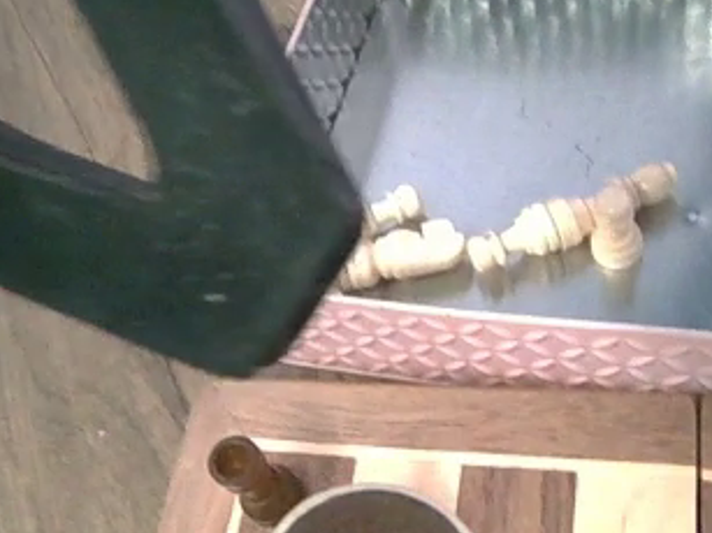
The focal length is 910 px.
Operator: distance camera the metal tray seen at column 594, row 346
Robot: Maybe 0.229 m.
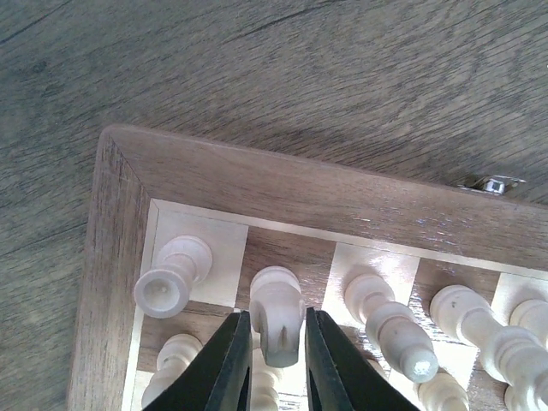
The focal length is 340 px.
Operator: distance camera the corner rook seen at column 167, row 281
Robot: Maybe 0.084 m.
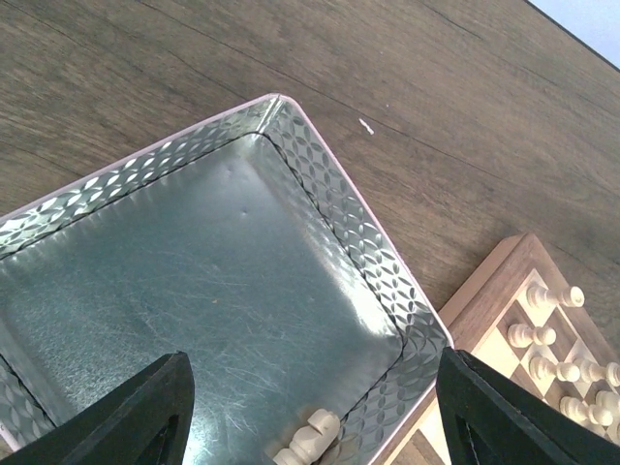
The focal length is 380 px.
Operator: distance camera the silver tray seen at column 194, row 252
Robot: Maybe 0.206 m.
